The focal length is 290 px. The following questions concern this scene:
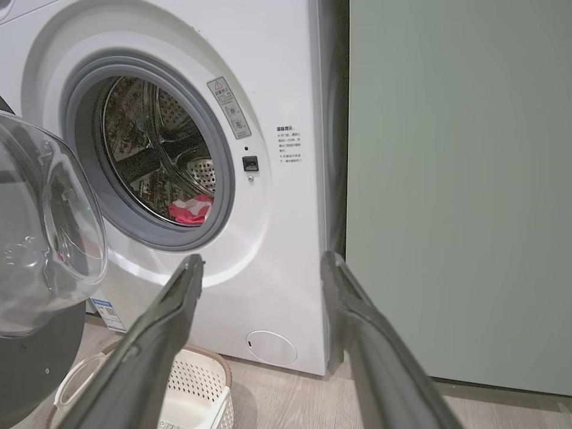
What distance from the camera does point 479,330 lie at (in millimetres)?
467

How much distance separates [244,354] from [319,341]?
19.3 cm

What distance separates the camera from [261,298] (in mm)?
533

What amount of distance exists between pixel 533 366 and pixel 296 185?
479 millimetres

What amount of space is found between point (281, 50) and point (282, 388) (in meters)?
0.627

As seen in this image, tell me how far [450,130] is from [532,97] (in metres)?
0.078

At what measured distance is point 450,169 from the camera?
0.359 metres

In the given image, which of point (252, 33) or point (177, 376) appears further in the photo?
point (177, 376)

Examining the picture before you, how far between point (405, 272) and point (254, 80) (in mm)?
337

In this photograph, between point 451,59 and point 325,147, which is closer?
point 451,59

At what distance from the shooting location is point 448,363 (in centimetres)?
51.5

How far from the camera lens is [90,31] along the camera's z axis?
0.372 m

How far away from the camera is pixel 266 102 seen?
1.171 feet

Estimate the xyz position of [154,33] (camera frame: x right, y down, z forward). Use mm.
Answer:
(-169, -234, 356)

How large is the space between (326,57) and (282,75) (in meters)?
0.052

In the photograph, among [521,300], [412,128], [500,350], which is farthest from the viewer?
[500,350]

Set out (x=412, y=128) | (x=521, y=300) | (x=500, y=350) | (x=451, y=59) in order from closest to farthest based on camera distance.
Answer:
(x=451, y=59)
(x=412, y=128)
(x=521, y=300)
(x=500, y=350)

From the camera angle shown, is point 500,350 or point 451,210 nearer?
point 451,210

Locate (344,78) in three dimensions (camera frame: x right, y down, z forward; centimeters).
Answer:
(7.0, -16.2, 35.5)

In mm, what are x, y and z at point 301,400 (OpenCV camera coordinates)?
(31, 378, 594)

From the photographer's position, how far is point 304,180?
0.397 m

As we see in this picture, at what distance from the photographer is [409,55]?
0.311 m

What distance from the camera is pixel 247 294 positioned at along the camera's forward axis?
0.535 meters
